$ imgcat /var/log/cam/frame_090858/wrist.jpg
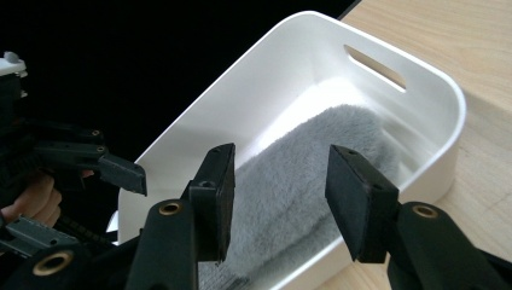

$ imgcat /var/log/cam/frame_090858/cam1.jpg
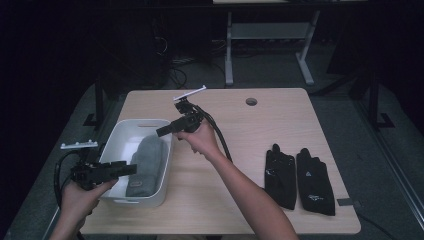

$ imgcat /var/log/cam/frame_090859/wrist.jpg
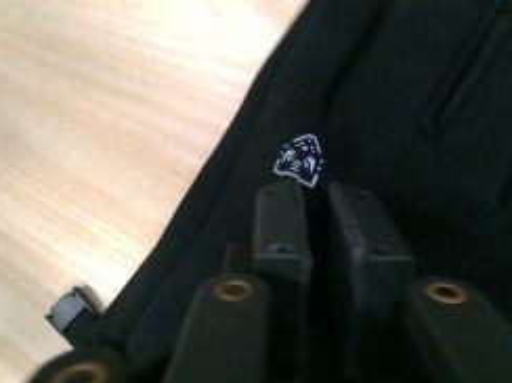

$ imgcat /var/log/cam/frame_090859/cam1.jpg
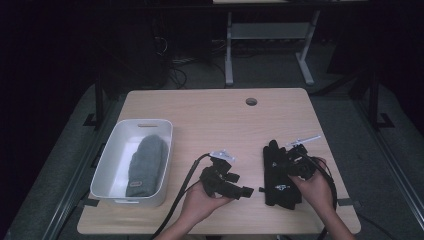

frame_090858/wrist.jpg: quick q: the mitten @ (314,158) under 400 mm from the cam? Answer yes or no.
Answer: yes
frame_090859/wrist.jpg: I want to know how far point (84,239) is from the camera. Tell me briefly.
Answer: Roughly 157 mm.
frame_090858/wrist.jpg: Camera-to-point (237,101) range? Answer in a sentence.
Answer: That's 296 mm.
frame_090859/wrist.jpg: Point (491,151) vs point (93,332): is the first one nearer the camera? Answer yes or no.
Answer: yes
